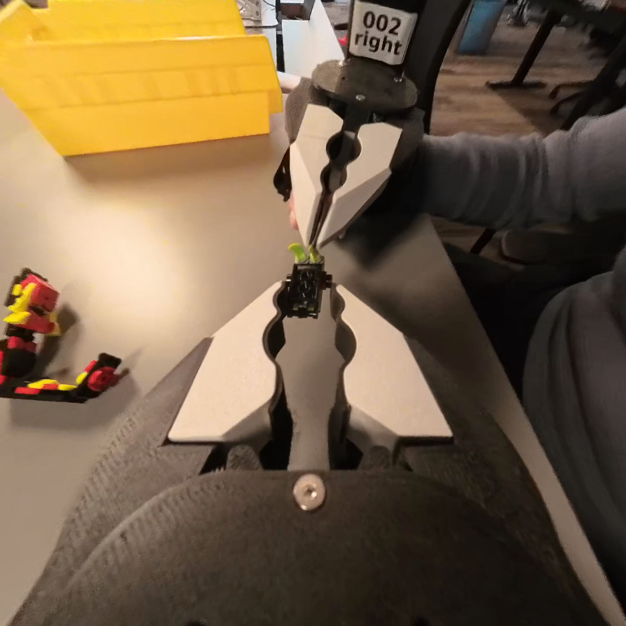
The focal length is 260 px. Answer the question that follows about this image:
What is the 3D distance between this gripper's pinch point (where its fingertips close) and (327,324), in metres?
0.065

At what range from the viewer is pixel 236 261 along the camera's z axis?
9.62 inches

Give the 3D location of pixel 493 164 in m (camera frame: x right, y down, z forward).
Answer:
(0.188, -0.155, 0.274)

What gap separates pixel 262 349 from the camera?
0.089 metres

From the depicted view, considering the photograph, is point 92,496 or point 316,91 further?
point 316,91

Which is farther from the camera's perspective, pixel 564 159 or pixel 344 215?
pixel 564 159

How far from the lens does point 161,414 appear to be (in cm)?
6.8

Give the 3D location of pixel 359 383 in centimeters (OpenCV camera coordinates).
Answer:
(1.4, 2.1, 7.7)

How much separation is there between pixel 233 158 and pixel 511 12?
601.5cm

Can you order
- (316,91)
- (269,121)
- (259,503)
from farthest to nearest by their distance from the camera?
(269,121) → (316,91) → (259,503)

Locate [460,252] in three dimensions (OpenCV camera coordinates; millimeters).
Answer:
(243, -99, 431)

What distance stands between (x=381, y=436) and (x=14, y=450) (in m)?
0.218

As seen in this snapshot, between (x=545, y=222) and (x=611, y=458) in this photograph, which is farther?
(x=545, y=222)

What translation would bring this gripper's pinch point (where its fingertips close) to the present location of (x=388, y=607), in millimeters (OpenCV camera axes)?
(11, 58, -114)

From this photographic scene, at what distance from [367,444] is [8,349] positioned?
0.230m

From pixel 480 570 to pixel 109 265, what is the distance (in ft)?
0.973

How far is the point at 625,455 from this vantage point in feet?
0.646

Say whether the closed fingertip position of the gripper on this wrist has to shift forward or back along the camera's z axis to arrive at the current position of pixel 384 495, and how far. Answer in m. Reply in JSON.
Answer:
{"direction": "back", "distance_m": 0.102}

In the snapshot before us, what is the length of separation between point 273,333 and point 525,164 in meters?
0.340

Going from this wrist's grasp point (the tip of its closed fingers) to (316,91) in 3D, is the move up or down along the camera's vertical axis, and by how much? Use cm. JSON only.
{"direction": "up", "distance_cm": 13.3}

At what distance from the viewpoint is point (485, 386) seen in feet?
0.619

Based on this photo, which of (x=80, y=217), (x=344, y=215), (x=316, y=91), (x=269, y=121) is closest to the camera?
(x=344, y=215)

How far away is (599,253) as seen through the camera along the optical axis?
14.67 inches

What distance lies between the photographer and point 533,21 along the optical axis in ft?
11.944

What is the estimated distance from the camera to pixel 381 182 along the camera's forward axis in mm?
147

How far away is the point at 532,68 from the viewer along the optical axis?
2712mm

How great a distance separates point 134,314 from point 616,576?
0.459 metres
